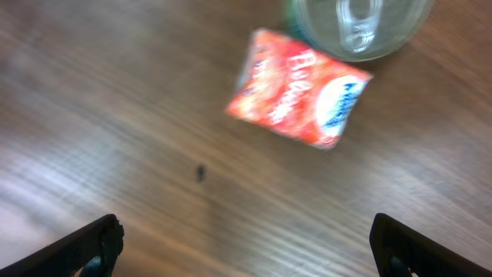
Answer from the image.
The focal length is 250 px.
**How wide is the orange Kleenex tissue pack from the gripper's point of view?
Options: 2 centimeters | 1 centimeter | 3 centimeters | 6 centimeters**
6 centimeters

